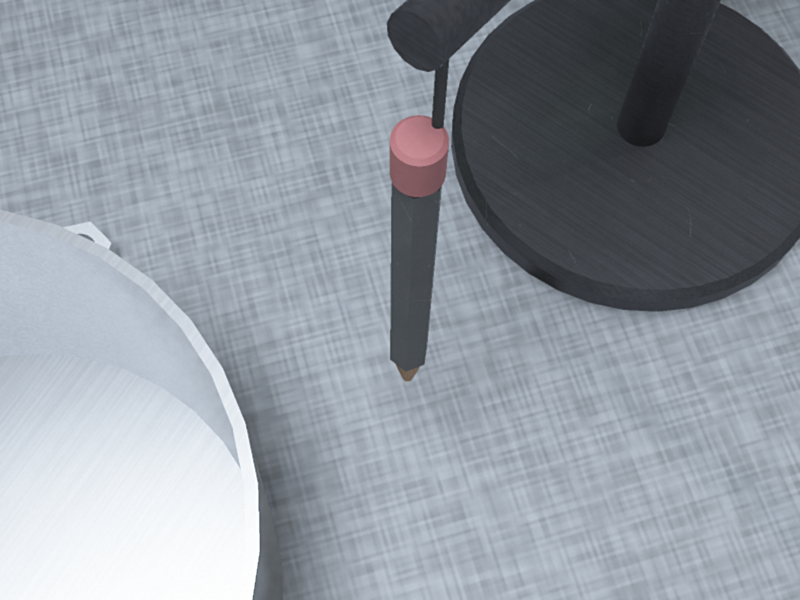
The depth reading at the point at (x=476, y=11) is 17.0cm.
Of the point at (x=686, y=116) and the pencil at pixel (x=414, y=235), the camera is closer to the pencil at pixel (x=414, y=235).
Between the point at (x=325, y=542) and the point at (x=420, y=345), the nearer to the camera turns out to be the point at (x=420, y=345).
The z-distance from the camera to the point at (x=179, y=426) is 35.4cm.
